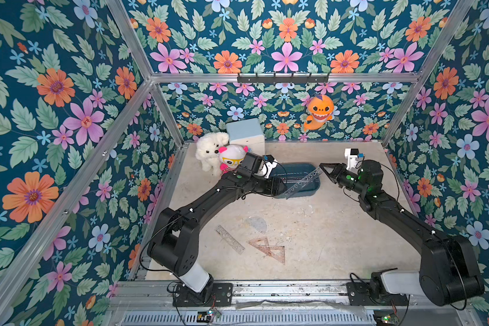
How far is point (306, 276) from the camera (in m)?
0.795
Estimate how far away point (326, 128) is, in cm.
120.3
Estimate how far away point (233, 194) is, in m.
0.599
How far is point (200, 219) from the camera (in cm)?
48.3
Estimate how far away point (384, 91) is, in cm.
102.3
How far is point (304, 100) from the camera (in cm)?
106.5
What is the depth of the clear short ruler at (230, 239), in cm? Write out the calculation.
Actual span ≈ 15.0 cm
Endpoints: (217, 227), (243, 251)
Span in pixels = √((243 − 217)² + (251 − 227)²) = 35 px
Focal length ≈ 210 px
Depth = focal length × actual span / span in pixels = 210 × 15.0 / 35 = 90.0 cm
